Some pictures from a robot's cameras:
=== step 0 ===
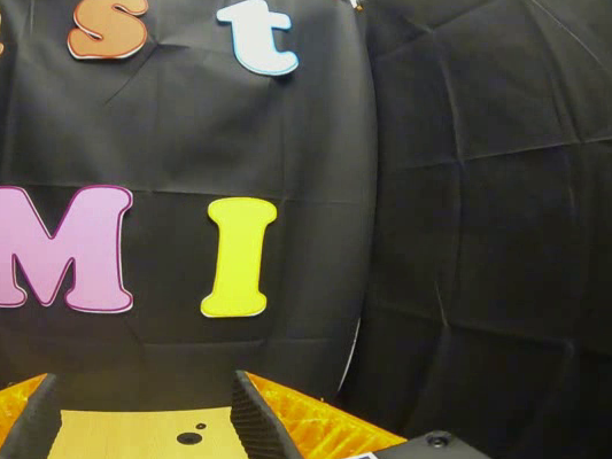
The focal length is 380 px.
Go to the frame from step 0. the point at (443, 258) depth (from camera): 27 in
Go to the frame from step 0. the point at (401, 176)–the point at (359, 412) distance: 22 in
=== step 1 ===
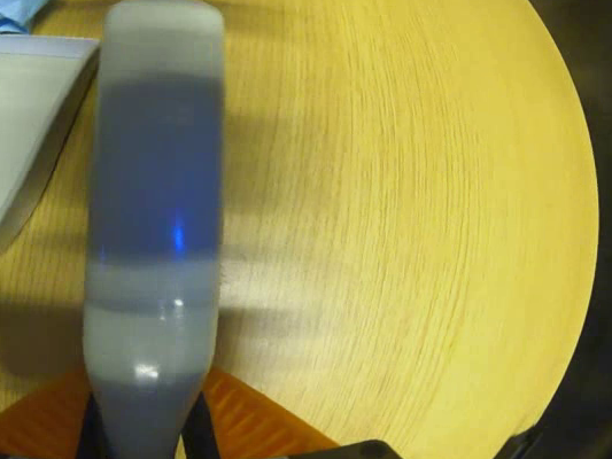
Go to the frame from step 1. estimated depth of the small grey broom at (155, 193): 3 in
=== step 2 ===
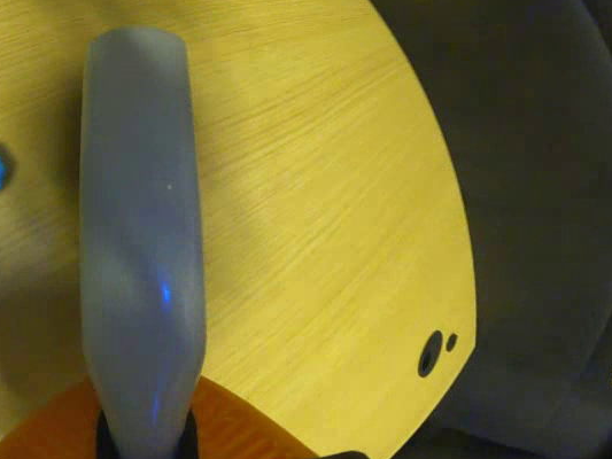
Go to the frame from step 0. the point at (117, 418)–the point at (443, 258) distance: 28 in
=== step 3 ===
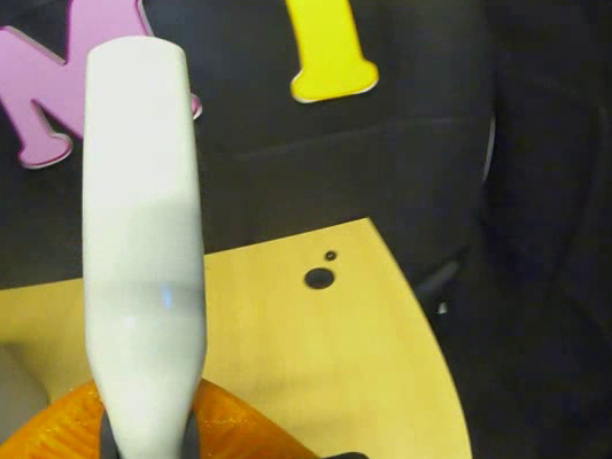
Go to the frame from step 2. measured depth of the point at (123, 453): 3 in
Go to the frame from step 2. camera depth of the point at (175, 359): 3 in
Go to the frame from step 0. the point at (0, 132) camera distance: 19 in
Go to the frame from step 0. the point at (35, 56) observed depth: 20 in
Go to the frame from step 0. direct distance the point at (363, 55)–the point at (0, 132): 30 in
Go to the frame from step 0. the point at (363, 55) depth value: 31 in
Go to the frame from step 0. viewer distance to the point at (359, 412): 30 in
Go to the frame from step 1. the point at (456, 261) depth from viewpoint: 8 in
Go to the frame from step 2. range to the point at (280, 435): 4 in
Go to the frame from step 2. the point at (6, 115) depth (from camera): 4 in
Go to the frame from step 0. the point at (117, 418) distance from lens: 23 in
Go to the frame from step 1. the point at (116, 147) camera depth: 3 in
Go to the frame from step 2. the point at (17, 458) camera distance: 2 in
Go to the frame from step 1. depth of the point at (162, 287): 3 in
